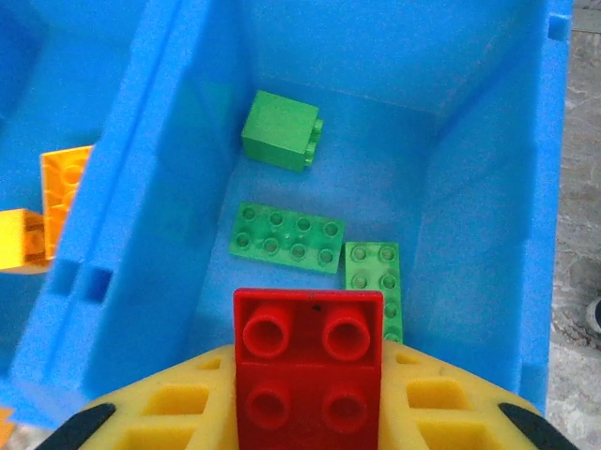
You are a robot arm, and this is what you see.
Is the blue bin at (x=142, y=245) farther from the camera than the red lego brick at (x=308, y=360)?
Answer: yes
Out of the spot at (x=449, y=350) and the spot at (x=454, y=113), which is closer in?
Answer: spot at (x=449, y=350)
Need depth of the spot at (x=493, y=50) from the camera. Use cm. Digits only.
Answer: 18.7
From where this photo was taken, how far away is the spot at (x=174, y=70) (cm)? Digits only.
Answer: 13.3
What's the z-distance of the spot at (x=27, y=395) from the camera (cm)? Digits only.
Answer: 11.8
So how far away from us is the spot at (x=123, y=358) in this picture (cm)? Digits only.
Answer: 13.4
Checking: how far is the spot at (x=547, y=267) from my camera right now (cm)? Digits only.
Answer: 12.4
